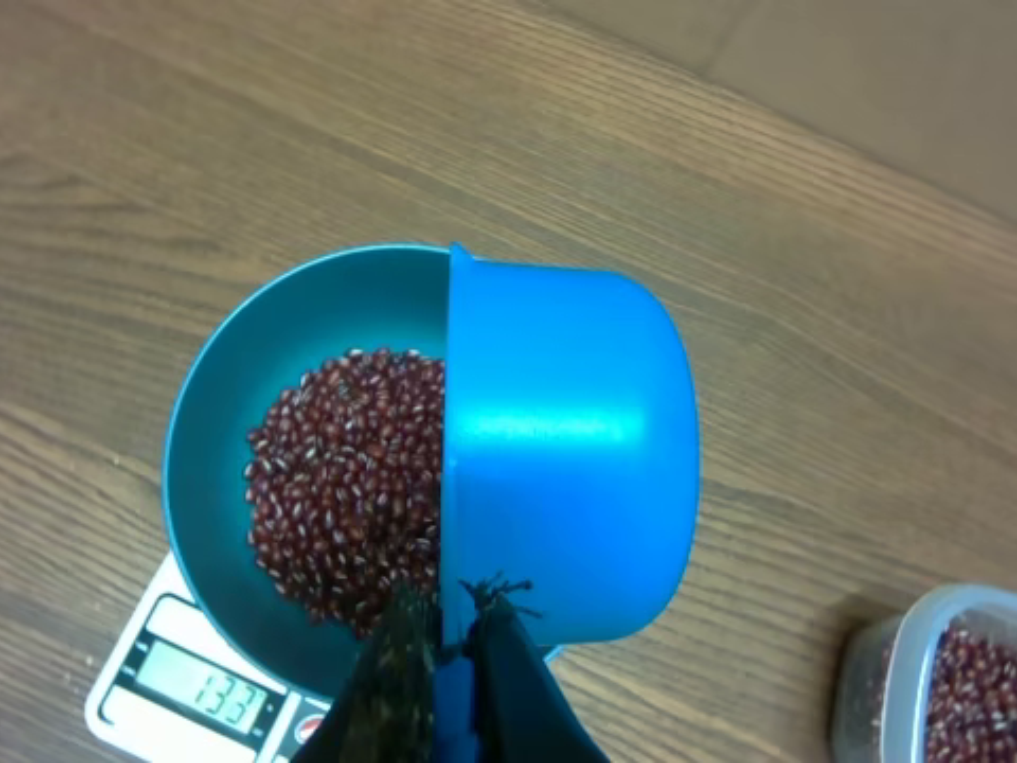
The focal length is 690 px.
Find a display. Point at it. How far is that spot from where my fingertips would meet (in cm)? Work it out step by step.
Where the fingertips would meet: pixel (467, 631), depth ≈ 9.5 cm
Display: pixel (174, 675), depth ≈ 28.4 cm
Ahead = object depth − fingertip depth = 28.4 − 9.5 = 18.9 cm
Right of the fingertips ≈ -12.2 cm
Down from the fingertips ≈ 8.9 cm
Distance = √(ahead² + right² + down²) = √(18.9² + (-12.2)² + 8.9²) = 24.2 cm
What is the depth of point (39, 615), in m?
0.297
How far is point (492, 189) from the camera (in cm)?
40.2
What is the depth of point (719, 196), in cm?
42.7
